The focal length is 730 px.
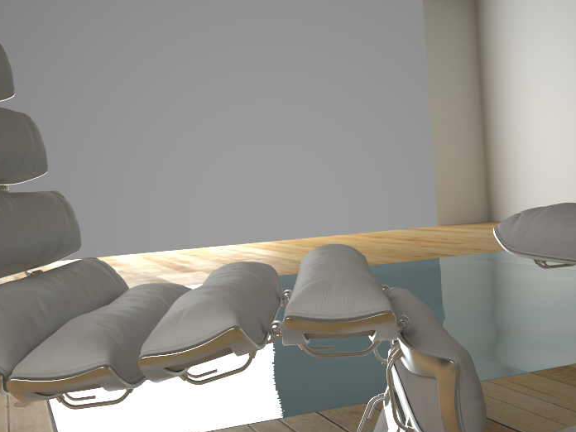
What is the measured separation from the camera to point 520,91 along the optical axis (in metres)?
7.28

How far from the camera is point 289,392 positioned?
1.79 m

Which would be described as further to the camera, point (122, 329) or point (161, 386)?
point (161, 386)

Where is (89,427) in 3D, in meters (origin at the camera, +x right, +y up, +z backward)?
(-0.43, -0.46, -1.61)

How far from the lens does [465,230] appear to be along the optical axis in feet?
22.3

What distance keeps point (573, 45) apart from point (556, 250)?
6.01m

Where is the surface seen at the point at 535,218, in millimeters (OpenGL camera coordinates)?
(422, -3, -1267)

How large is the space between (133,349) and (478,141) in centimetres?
734

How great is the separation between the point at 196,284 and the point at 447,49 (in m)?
4.75

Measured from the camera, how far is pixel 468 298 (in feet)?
9.88

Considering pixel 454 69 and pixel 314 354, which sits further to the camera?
pixel 454 69

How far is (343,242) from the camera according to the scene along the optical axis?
6.26 m

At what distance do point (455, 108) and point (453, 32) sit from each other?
804mm

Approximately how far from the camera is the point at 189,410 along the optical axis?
1.69 m

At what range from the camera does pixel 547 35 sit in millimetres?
6878

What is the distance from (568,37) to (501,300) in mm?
4535

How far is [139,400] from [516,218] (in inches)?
39.7

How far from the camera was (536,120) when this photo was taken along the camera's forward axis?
711 centimetres

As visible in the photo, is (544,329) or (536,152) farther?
(536,152)

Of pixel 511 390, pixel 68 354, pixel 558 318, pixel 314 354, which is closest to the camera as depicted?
pixel 68 354

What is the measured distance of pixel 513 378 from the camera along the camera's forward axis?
180 cm

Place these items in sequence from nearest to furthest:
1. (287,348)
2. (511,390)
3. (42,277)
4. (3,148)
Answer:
(42,277), (3,148), (511,390), (287,348)

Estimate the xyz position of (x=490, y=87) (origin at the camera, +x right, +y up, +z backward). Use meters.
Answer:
(2.12, 1.35, -7.71)
